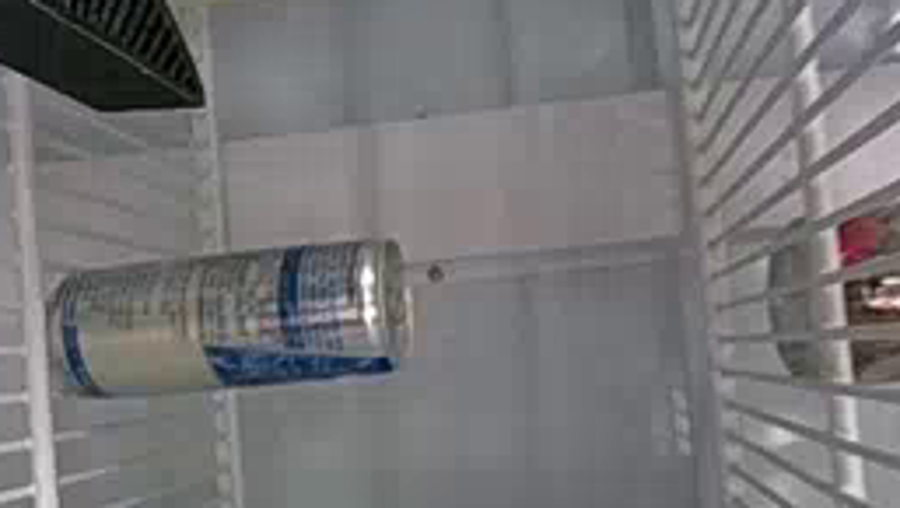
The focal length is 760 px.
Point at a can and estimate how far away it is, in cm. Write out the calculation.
Position in the image: (285, 317)
Opposite edges: (223, 257), (235, 386)
Size in the image = sqrt((235 - 223)**2 + (386 - 257)**2) = 130 px
Physical size ~ 4.8 cm
Depth = focal length * physical size / size in the image = 760 * 4.8 / 130 = 28.1 cm
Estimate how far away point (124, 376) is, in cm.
28.5
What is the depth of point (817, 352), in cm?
26.1
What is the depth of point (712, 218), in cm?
40.5
